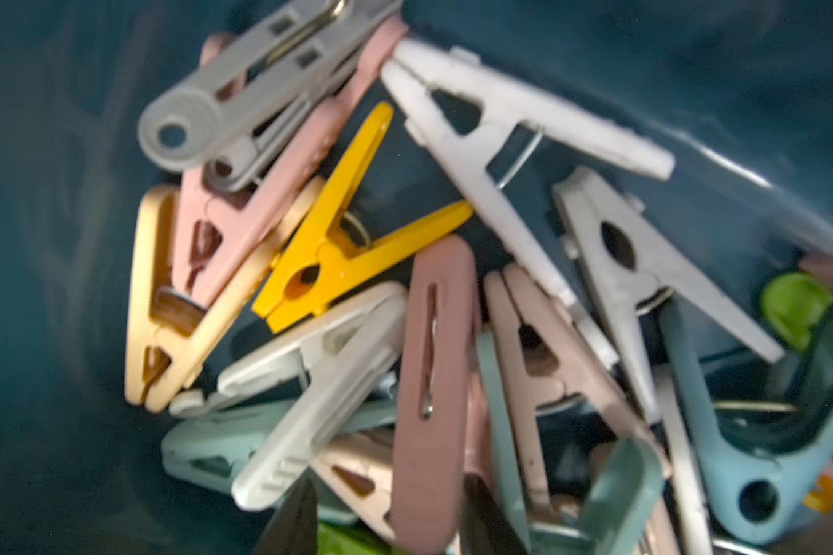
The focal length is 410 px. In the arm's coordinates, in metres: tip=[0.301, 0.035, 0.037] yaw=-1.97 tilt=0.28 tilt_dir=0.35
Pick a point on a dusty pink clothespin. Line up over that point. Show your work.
Dusty pink clothespin: at (433, 402)
Spot straight below the gripper: (392, 469)
Error right in the image: about 0.010 m
Error up in the image: about 0.026 m
Image right, in the arm's axes = (cos(yaw), sin(yaw)) = (cos(-1.97), sin(-1.97)) = (-0.389, -0.921)
Image up, in the arm's axes = (-sin(yaw), cos(yaw)) = (0.921, -0.389)
Move = error right * image right + error up * image up = 0.010 * (-0.389, -0.921) + 0.026 * (0.921, -0.389) = (0.020, -0.019) m
Target = tip + move = (0.301, 0.035) + (0.020, -0.019) = (0.321, 0.016) m
Distance to move = sqrt(0.020^2 + (-0.019)^2) = 0.028 m
Lined up to begin with (within 0.02 m)? 0.028 >= 0.02, so no
